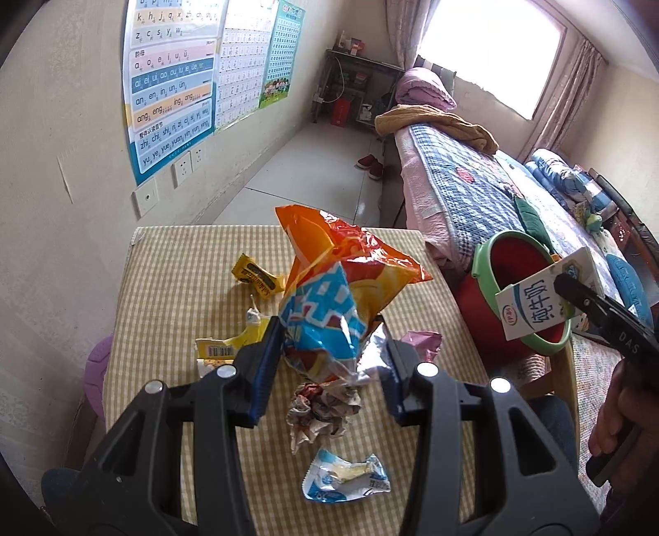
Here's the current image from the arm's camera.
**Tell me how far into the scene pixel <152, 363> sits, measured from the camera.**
I'd say 233mm.

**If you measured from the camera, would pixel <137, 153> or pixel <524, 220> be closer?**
Pixel <137, 153>, it seems.

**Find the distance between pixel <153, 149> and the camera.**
Close to 512mm.

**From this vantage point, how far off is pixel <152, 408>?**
Maybe 51mm.

